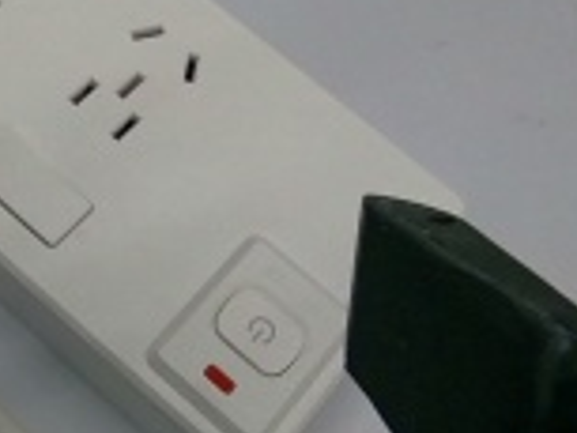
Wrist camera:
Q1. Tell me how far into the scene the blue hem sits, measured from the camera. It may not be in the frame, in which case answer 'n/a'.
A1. n/a

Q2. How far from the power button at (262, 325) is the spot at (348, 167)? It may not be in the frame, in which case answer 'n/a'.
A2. Approximately 46 mm.

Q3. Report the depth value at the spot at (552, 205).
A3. Approximately 241 mm.

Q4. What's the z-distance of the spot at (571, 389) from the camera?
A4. Approximately 83 mm.

